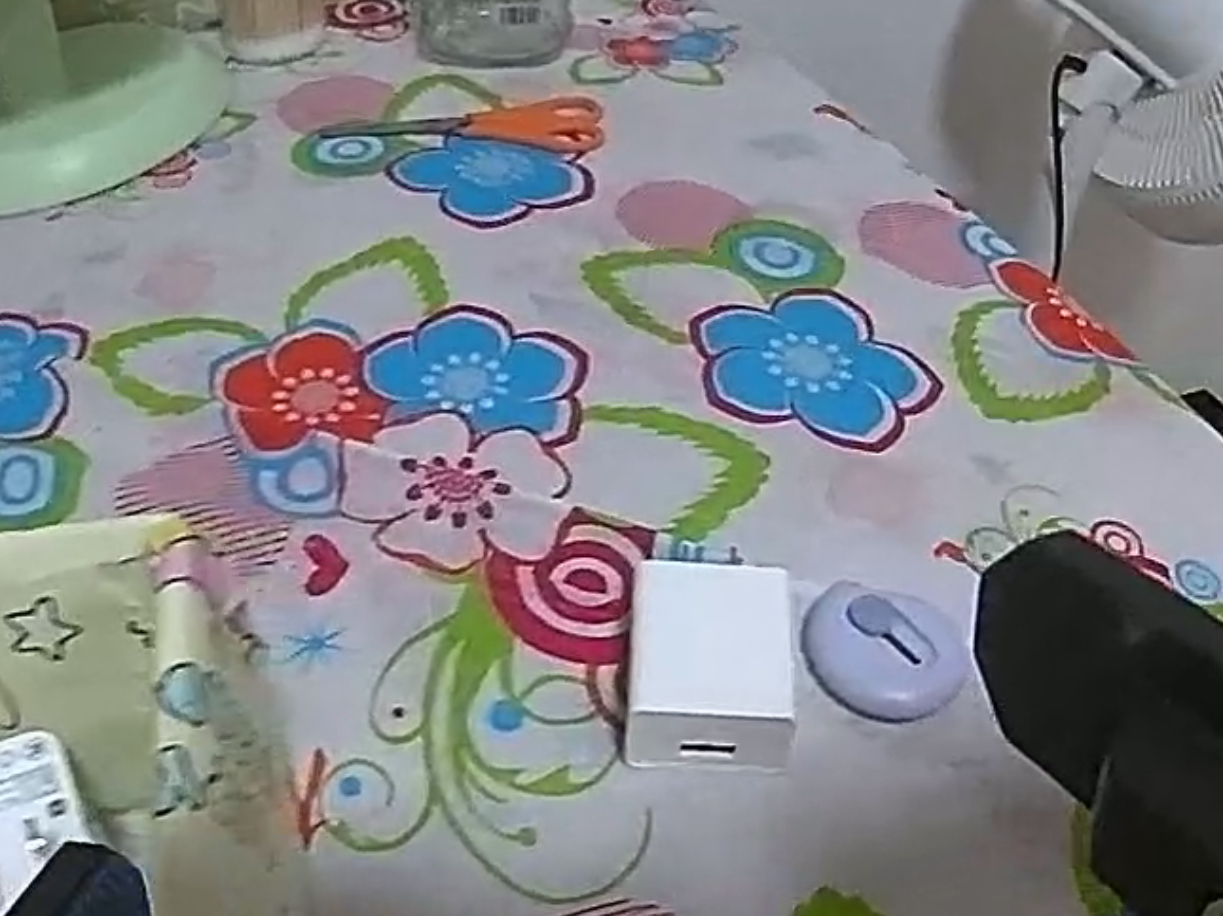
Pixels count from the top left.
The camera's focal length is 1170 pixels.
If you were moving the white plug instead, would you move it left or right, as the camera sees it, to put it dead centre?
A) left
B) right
B
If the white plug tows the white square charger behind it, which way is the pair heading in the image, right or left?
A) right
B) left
B
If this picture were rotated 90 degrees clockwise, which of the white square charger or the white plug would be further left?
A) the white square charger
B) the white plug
B
